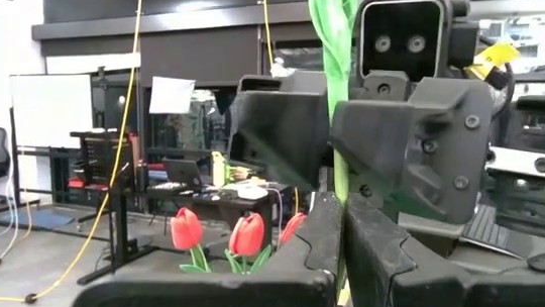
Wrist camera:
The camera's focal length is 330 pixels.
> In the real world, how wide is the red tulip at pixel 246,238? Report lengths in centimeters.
3.1 cm.
